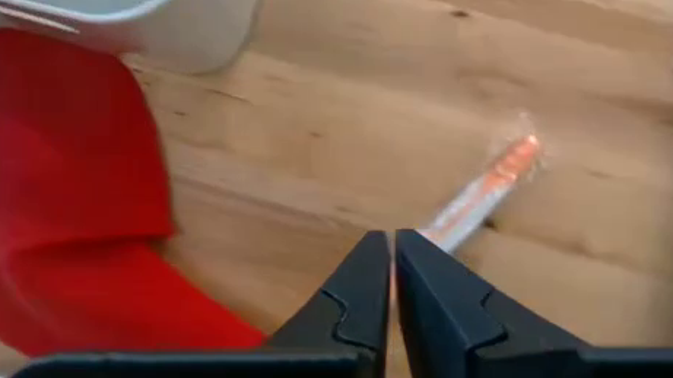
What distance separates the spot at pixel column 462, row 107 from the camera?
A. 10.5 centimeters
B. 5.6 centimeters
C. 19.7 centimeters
C
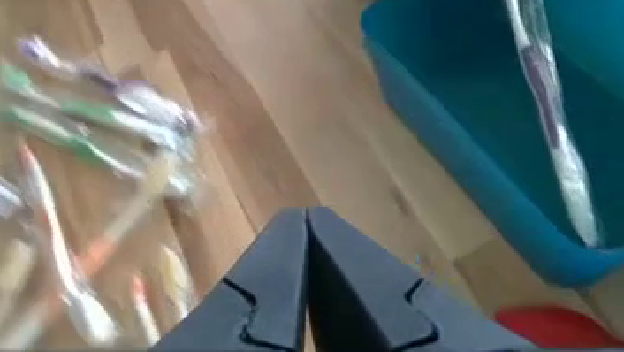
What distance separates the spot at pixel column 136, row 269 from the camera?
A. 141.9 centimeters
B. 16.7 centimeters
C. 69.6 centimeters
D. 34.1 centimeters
D
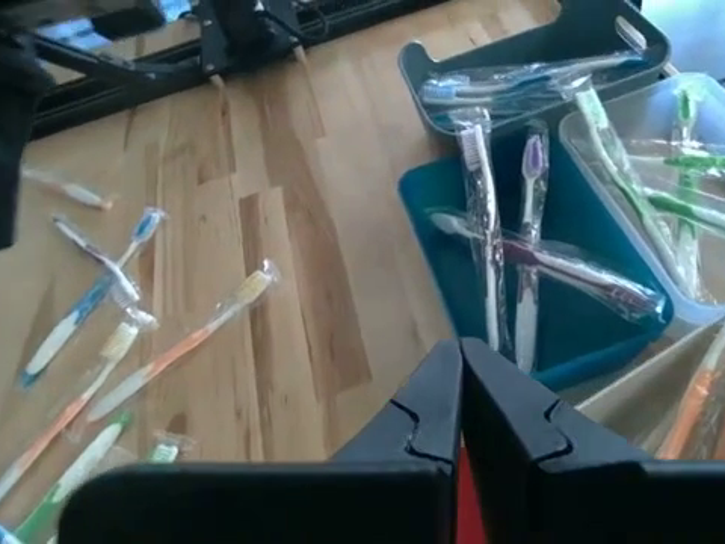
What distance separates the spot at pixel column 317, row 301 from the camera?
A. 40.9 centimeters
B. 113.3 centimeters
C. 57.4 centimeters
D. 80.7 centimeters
A
